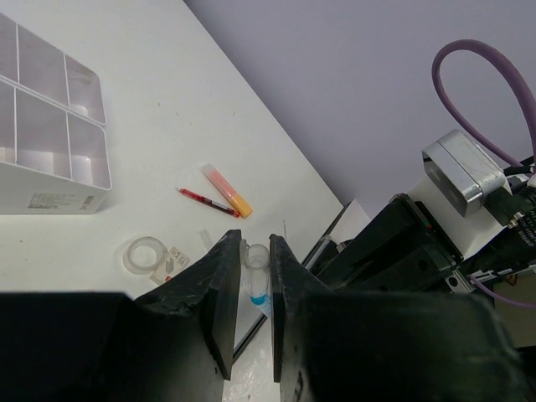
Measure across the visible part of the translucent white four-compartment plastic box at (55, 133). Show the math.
Actual span ~ 20.5 cm
Edges: (55, 48), (55, 213)
Apparent span = 213 - 48 = 165 px
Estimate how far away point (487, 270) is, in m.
0.27
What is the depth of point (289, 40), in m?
0.77
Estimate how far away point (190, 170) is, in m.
0.58
